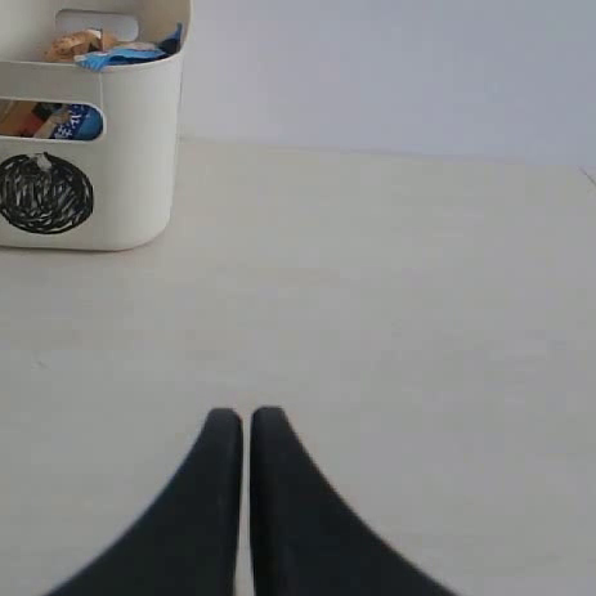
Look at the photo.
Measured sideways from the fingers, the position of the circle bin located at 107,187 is 9.8 cm to the left.
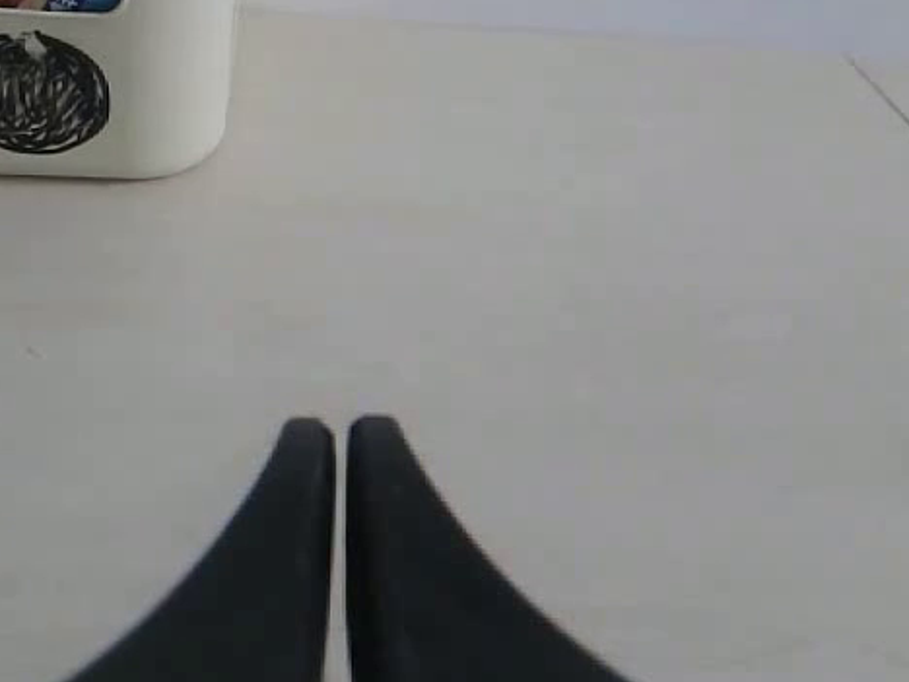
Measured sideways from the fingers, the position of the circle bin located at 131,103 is 10.0 cm to the left.
